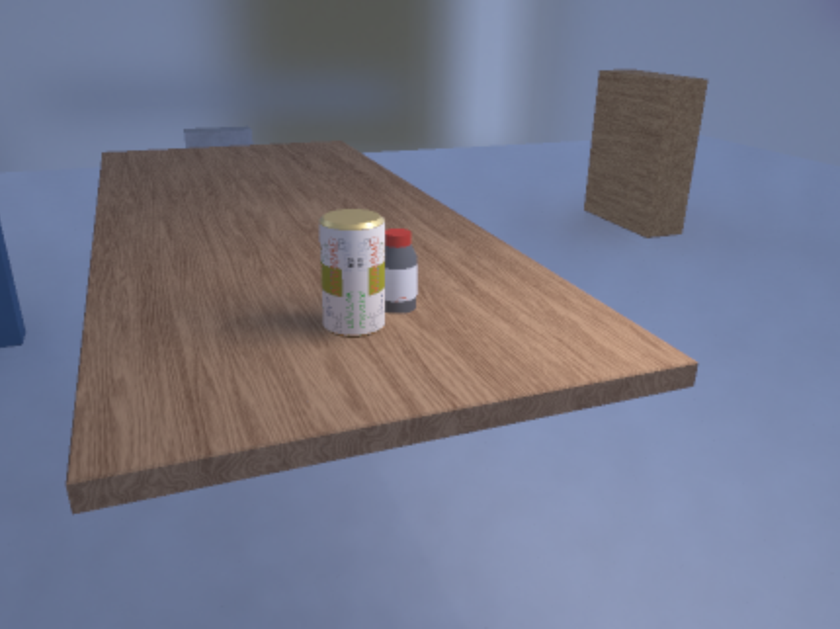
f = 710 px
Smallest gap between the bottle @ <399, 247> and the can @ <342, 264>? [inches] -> approx. 0.7 inches
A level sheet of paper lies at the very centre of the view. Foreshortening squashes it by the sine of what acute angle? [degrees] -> approx. 23°
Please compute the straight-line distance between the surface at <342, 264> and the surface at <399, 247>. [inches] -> approx. 3.6 inches
